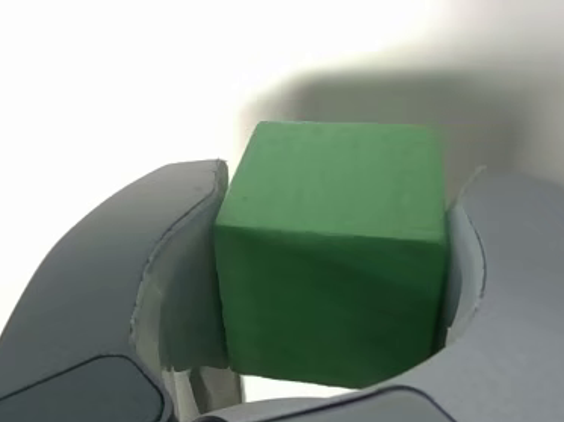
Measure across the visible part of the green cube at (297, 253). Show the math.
True size ≈ 3.9 cm
Opposite edges: (215, 252), (446, 257)
Size in the image = √((446 - 215)² + (257 - 252)²) = 231 px
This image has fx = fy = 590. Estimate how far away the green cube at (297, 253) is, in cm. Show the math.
Depth = focal length · true size / size in the image = 590 · 3.9 / 231 = 10.0 cm
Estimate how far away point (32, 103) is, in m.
0.198
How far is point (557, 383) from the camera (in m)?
0.061
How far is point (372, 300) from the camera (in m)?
0.103
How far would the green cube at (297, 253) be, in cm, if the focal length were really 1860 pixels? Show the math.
Depth = focal length · true size / size in the image = 1860 · 3.9 / 231 = 31.4 cm
